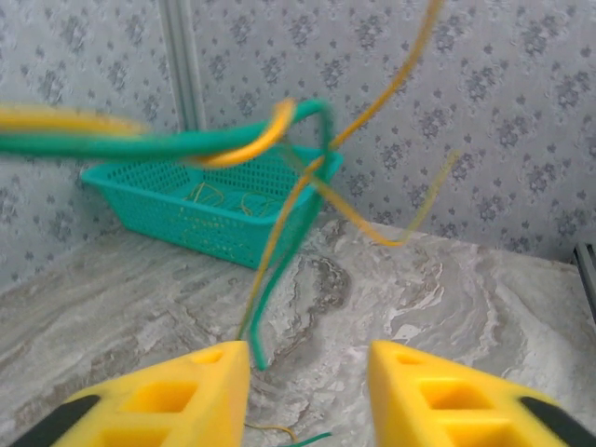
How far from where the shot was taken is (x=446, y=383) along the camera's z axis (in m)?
0.07

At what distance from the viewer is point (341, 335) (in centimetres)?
41.5

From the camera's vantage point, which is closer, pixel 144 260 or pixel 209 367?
pixel 209 367

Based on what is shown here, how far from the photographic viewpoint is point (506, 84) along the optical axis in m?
0.52

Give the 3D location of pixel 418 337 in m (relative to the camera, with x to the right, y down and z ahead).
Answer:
(0.131, 0.128, 0.411)

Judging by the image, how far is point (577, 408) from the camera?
1.105ft

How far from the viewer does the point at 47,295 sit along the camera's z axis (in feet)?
1.56

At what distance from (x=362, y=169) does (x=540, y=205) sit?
0.961 ft

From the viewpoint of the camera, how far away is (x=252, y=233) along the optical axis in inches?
18.01

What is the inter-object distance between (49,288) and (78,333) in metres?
0.11

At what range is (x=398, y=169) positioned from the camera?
2.112ft

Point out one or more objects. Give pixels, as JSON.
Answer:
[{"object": "green cable", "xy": [140, 146]}]

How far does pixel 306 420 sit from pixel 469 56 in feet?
1.70

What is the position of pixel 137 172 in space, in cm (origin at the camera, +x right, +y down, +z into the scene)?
(-29.0, -9.0, 63.9)

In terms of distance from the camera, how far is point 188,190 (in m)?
0.73

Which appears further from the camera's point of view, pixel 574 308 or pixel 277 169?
pixel 277 169

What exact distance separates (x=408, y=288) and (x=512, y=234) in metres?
0.26

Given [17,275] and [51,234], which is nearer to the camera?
[17,275]
